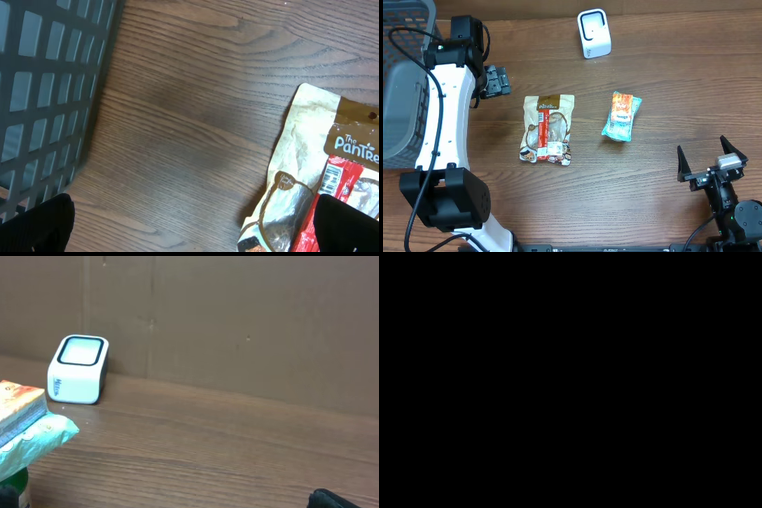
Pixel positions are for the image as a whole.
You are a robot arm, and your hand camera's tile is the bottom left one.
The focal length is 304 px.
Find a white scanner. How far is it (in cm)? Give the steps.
Position in the image: (79, 369)
Opposite edges: (49, 366), (105, 372)
Apparent span = √((105 − 49)² + (372 − 366)²) = 56 px
Real span ≈ 9.4 cm
Distance = focal length × real span / apparent span = 304 × 9.4 / 56 = 51.0 cm
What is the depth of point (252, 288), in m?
0.534
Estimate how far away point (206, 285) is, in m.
0.550
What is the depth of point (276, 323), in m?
0.547
